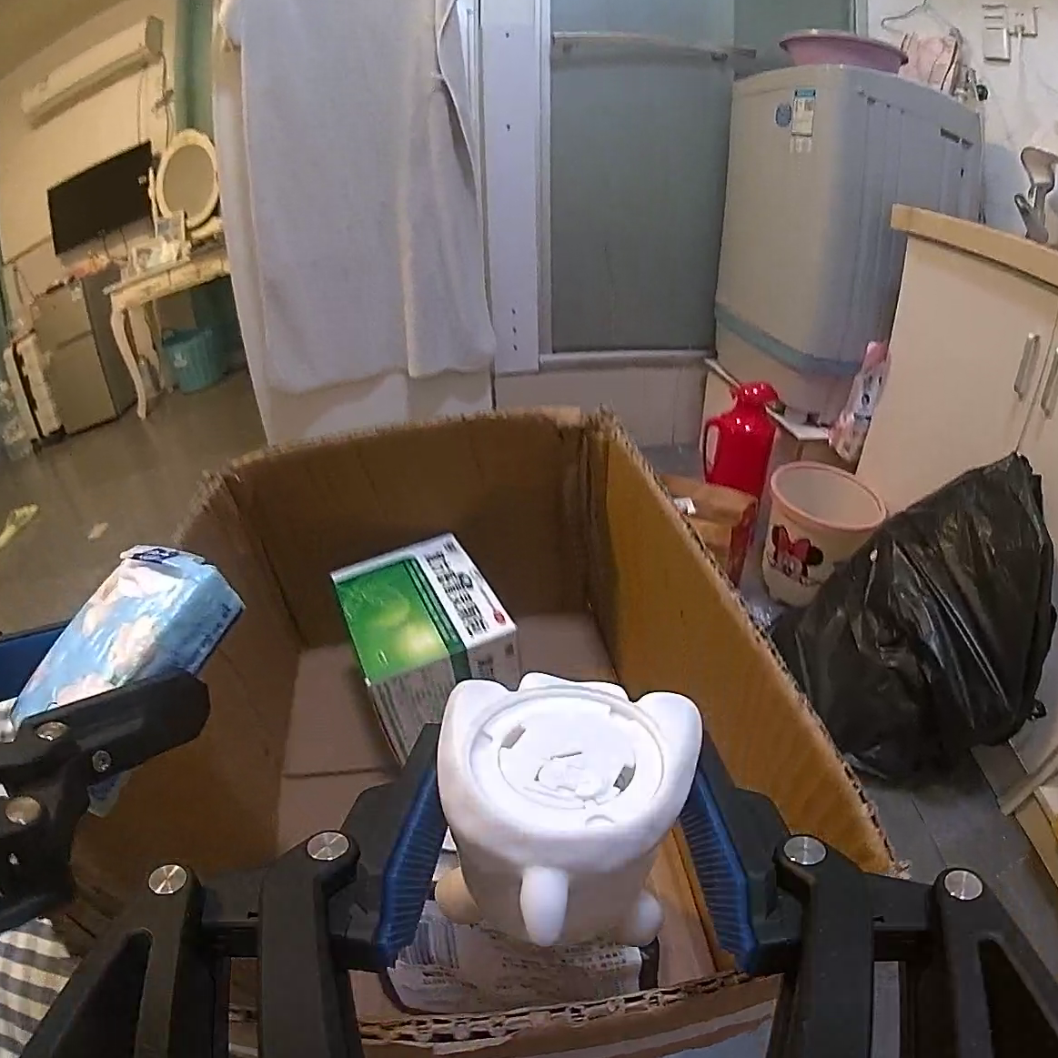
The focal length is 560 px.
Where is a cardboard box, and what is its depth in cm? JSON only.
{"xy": [428, 622], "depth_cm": 27.0}
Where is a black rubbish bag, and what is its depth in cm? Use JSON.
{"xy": [922, 643], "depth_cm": 66.5}
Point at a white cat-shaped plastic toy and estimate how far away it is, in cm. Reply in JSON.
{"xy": [564, 782], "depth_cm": 8.7}
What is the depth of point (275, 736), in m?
0.289
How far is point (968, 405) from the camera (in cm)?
69.4
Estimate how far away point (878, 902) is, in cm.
6.5
